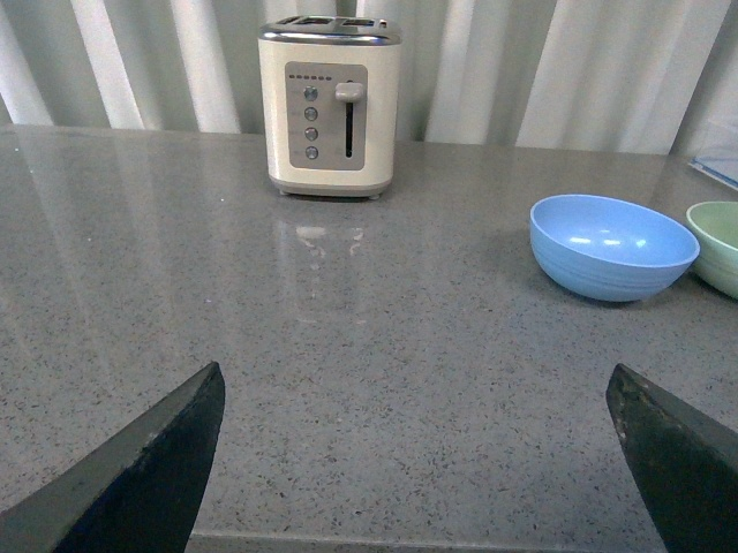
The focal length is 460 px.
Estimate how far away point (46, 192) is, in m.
0.555
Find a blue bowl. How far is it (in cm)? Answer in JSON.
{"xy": [608, 248], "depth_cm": 43.3}
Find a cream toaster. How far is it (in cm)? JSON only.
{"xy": [329, 68], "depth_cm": 45.5}
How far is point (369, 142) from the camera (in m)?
0.496
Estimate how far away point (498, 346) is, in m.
0.334
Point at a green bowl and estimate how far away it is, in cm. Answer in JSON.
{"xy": [710, 219], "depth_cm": 44.6}
